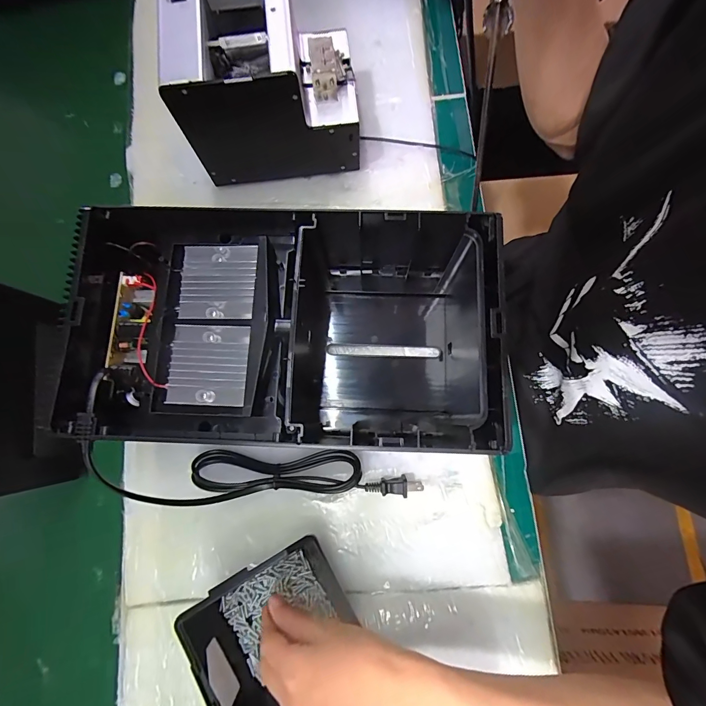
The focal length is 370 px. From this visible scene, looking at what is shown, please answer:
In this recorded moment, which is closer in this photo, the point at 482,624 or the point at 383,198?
the point at 482,624

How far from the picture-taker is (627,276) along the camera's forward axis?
9.88 inches

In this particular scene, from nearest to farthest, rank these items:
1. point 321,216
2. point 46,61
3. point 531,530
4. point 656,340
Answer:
1. point 656,340
2. point 321,216
3. point 531,530
4. point 46,61

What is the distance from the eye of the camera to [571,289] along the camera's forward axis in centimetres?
35.3

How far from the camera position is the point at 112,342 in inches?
13.15

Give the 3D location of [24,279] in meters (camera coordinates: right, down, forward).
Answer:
(-0.990, -0.225, 1.114)

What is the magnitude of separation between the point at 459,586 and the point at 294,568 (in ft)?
0.55

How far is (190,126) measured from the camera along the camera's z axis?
366 millimetres

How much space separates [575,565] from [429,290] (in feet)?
3.58

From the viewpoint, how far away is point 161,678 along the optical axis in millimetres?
371

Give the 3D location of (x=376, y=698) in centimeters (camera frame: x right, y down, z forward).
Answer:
(1.6, 23.8, 26.1)

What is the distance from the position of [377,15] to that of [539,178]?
463 mm

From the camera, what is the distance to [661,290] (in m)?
0.23

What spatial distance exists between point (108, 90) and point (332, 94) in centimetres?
62.4

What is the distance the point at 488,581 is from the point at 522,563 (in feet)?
0.13

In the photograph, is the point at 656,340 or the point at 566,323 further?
the point at 566,323

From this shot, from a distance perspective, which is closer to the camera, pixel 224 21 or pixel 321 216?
pixel 321 216

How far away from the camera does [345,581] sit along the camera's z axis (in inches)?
15.03

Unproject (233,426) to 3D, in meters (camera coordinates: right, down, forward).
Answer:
(-0.102, 0.062, 0.318)

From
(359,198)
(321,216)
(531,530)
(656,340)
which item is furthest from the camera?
(359,198)

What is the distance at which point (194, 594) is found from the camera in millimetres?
382

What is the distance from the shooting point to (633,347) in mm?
260

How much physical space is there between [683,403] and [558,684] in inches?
8.55
